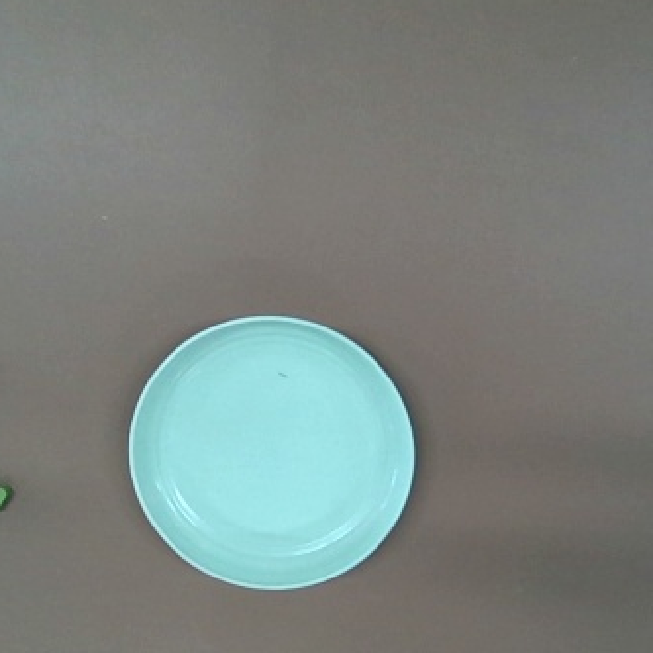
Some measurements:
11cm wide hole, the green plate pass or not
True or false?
False.

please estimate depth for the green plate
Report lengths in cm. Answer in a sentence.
The camera sees the green plate at a depth of 55.0cm.

